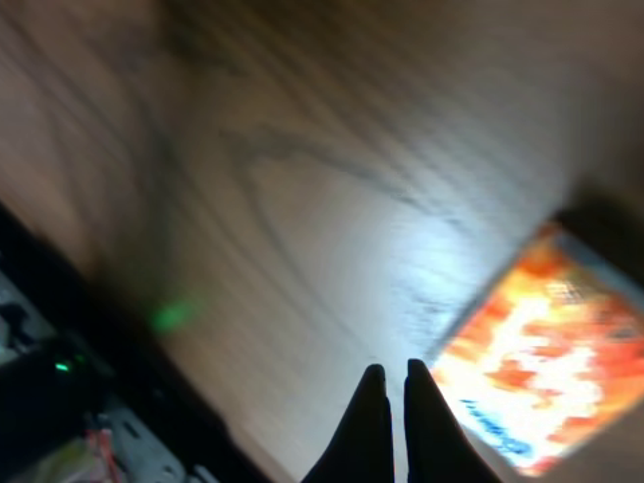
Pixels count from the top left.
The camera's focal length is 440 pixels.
The span of the orange-red snack bar wrapper from edge to edge is 7 cm.
